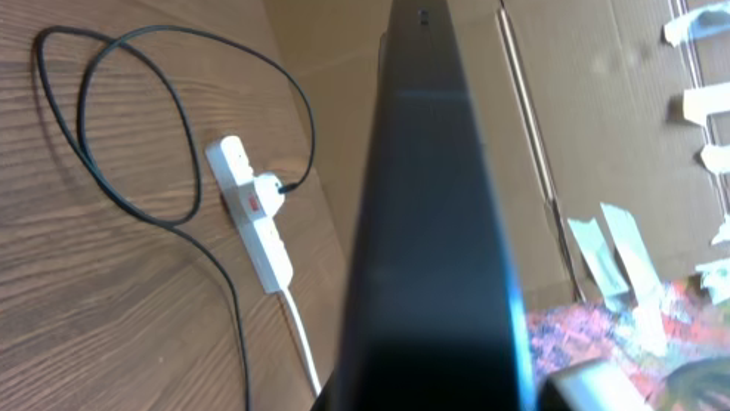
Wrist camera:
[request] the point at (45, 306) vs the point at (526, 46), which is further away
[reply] the point at (526, 46)
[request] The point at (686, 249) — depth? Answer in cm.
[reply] 88.7 centimetres
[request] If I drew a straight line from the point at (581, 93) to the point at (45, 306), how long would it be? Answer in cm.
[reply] 86.7 centimetres
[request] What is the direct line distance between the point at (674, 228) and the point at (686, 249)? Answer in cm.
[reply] 4.7 centimetres
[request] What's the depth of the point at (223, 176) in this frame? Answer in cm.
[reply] 58.3 centimetres
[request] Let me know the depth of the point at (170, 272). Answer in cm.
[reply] 45.6 centimetres
